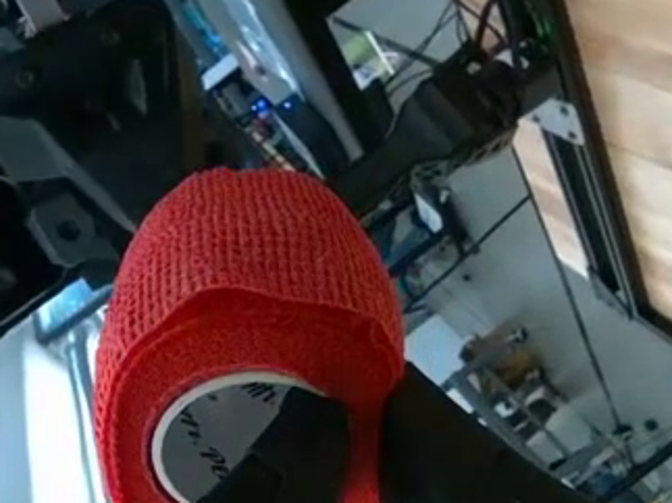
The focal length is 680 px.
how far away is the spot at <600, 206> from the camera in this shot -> I'd say 754 millimeters.
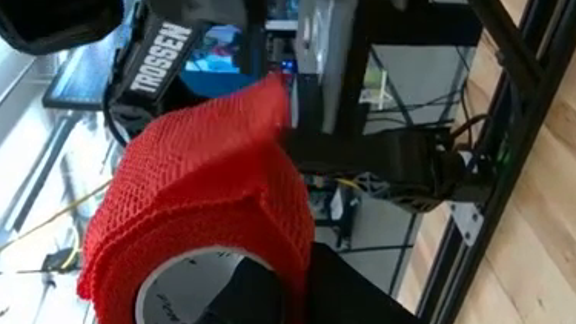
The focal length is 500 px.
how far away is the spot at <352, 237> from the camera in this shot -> I'd say 4742 millimeters.
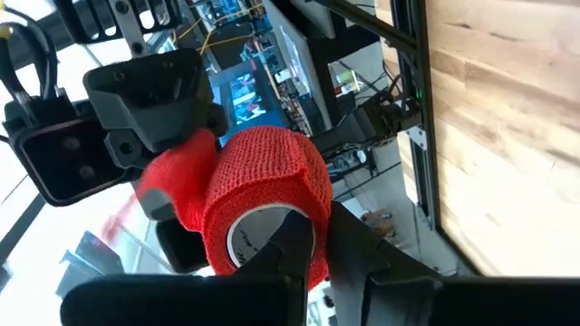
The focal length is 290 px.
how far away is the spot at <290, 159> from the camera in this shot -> I'd say 96 millimeters.
